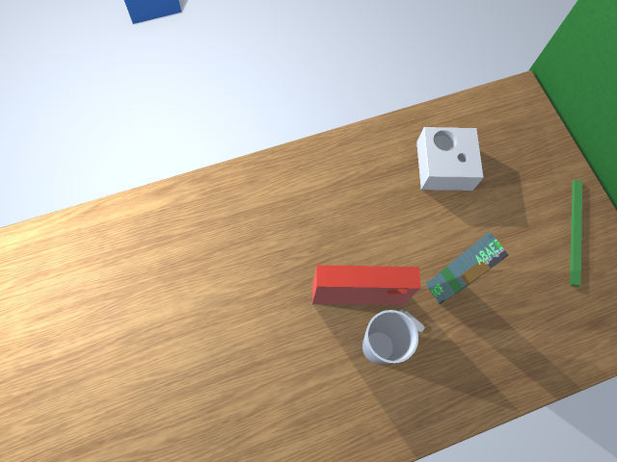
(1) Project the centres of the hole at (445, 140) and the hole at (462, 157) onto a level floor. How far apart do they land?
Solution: 1.7 inches
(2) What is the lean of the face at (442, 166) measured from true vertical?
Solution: 90 deg
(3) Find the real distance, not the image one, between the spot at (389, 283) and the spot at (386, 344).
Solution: 5.2 inches
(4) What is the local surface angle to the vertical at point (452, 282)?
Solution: 15 deg
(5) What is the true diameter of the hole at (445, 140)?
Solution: 1.6 inches
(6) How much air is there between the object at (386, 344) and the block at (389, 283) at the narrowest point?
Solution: 1.2 inches
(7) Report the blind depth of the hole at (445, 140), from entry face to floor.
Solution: 0.7 inches
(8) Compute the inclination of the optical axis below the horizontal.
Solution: 69 deg
